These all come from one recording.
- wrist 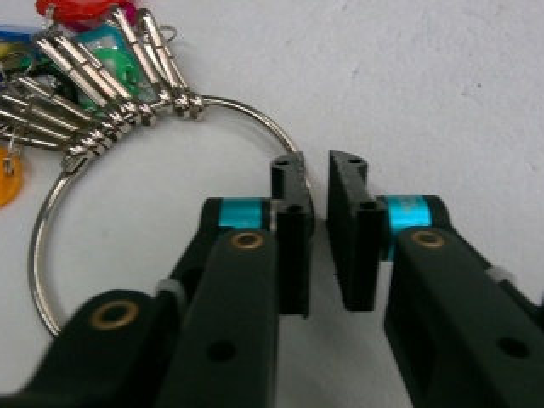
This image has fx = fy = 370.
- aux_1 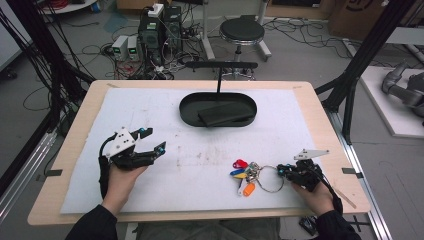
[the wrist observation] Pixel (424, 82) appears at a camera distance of 12.5 centimetres.
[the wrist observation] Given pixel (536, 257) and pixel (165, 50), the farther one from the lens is pixel (165, 50).
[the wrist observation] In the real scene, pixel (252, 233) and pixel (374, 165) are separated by 5.6 centimetres, point to point.
